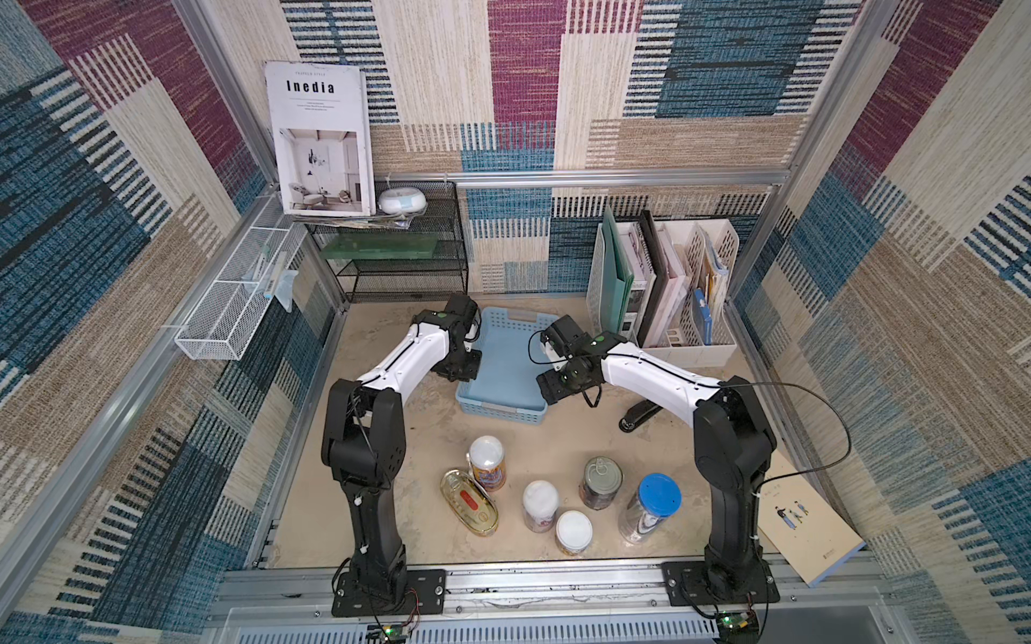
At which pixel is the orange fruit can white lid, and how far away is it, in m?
(574, 528), 0.759 m
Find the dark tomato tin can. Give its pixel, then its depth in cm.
(603, 478), 78.4 cm
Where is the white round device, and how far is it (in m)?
(396, 200), 0.871 m
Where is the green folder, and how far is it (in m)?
(617, 279), 0.830 m
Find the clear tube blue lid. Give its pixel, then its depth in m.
(658, 496), 0.662 m
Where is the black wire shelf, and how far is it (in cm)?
(413, 248), 101.9 cm
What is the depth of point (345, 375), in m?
1.063
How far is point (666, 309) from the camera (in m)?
0.973
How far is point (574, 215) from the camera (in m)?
1.068
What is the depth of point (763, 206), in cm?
105.0
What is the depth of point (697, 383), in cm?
54.8
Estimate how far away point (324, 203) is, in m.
0.822
